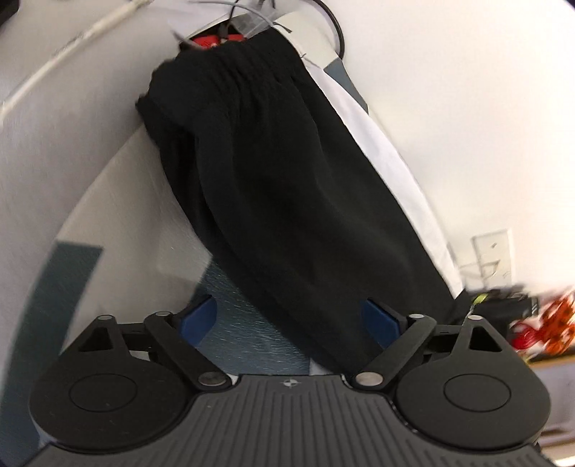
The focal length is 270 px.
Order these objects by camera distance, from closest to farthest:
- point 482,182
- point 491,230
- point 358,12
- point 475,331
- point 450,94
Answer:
point 475,331 < point 358,12 < point 450,94 < point 482,182 < point 491,230

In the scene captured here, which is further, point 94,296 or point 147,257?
point 147,257

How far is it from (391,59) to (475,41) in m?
0.128

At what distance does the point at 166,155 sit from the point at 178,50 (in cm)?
9.4

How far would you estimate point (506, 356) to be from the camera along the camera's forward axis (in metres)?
0.057

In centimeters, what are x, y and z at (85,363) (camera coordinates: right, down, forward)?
(-5.8, 3.6, 5.3)

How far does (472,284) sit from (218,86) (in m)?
0.895

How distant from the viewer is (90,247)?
0.096m

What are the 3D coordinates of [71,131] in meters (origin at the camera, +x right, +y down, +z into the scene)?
(-0.105, -0.051, 0.089)

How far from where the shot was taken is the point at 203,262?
145mm

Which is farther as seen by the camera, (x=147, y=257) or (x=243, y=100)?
(x=243, y=100)

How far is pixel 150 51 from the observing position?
4.98 inches

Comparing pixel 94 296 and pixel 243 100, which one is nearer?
pixel 94 296

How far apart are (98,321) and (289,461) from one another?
0.276 ft

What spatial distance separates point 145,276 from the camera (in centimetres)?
11.6

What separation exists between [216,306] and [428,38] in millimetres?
379

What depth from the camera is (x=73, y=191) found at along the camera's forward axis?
0.091 meters

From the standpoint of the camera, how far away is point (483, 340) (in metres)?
0.073

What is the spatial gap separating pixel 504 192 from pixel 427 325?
1.685ft

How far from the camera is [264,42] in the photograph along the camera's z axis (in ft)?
0.513

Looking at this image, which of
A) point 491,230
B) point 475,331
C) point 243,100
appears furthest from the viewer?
point 491,230

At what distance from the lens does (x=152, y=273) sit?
12.0cm

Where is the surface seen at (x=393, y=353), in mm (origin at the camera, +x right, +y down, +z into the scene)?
(30, 34, 71)
